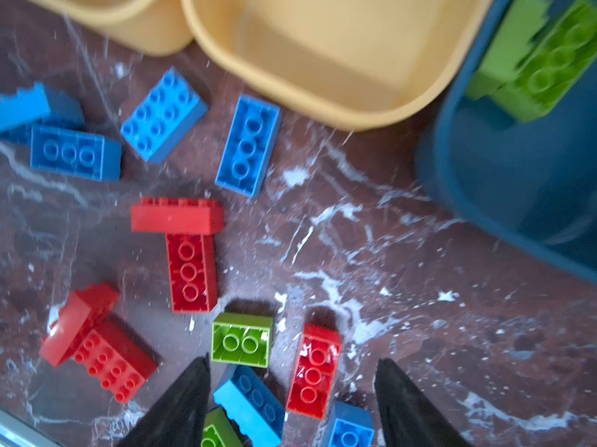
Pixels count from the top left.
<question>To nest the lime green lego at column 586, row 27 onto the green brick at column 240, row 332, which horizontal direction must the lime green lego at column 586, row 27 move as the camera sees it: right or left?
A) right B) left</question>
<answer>B)</answer>
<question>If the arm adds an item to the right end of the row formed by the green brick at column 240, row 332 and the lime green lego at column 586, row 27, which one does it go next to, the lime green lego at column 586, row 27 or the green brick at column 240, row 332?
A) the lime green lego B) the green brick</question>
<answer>A)</answer>
